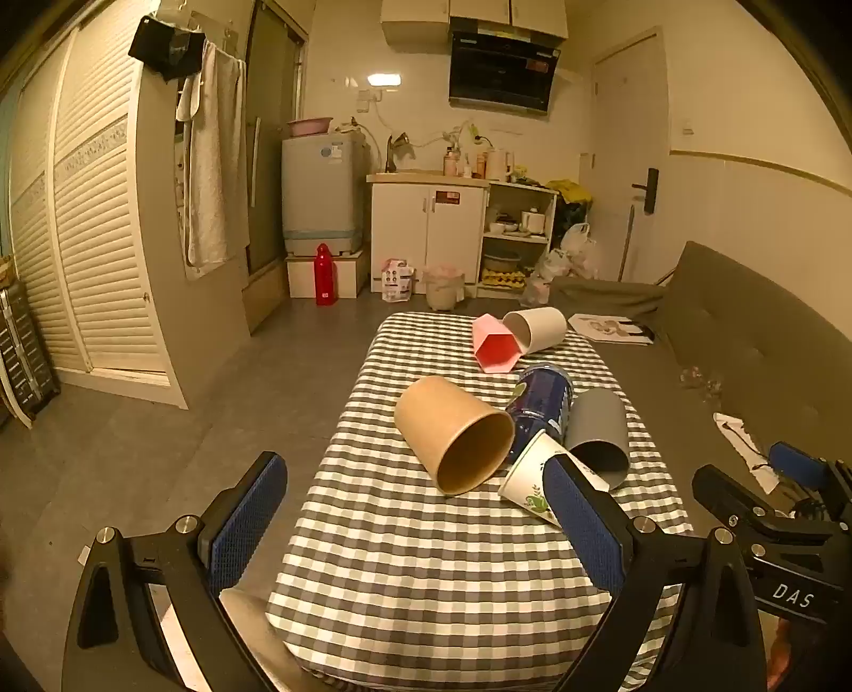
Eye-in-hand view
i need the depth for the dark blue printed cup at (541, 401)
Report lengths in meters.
About 0.305 meters.

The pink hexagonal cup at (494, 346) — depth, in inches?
About 18.4 inches.

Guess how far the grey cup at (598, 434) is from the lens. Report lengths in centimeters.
About 26.1 centimeters.

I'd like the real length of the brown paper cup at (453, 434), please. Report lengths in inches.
About 4.6 inches.

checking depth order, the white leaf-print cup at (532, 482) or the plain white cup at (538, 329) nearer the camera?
The white leaf-print cup.

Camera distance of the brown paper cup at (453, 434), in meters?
About 0.248 meters.

